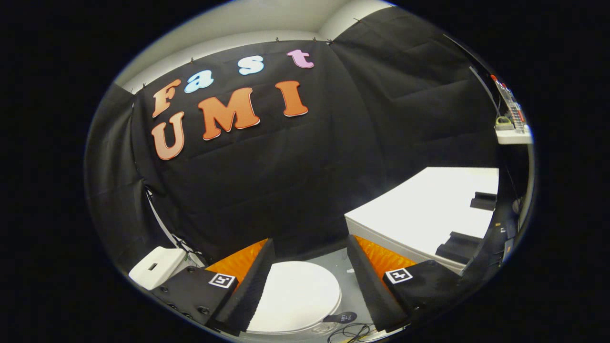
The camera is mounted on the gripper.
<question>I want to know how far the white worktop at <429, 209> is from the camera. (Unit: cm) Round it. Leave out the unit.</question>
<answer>32</answer>
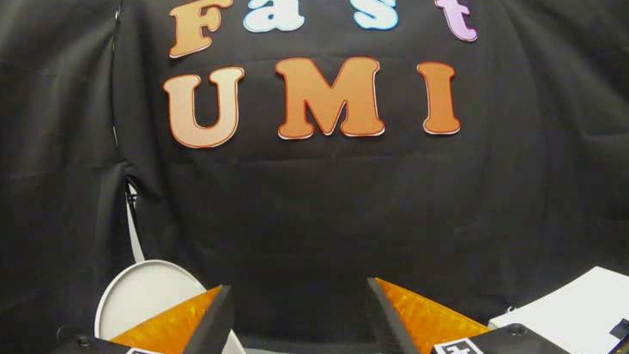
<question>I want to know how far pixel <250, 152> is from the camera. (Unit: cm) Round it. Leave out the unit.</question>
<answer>109</answer>
